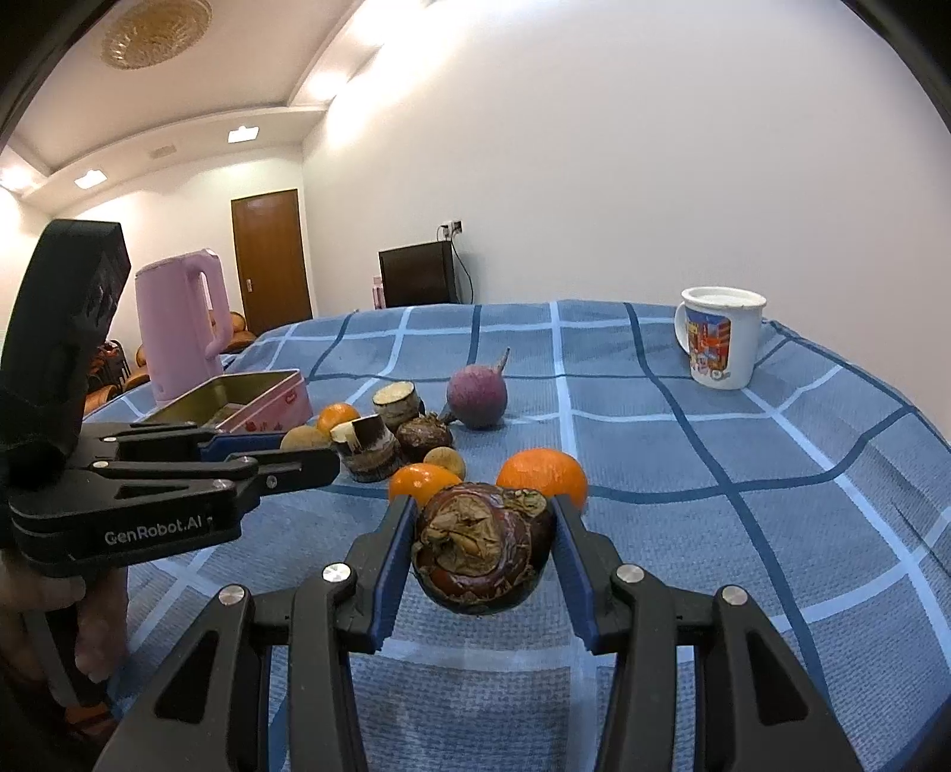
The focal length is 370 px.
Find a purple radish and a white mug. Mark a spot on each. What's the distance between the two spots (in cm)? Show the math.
Purple radish: pixel (476, 395), depth ≈ 27.1 cm
White mug: pixel (718, 322), depth ≈ 29.5 cm
Difference across the image ≈ 24.6 cm
Depth difference = 29.5 - 27.1 = 2.4 cm
Total distance = √(difference across the image² + depth difference²) = √(24.6² + 2.4²) = 24.7 cm
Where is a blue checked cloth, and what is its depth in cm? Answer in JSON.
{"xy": [718, 499], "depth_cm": 18.0}
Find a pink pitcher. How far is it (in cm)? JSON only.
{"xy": [183, 347], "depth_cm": 40.6}
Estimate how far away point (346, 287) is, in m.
3.228
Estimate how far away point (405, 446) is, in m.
0.248
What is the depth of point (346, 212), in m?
2.799
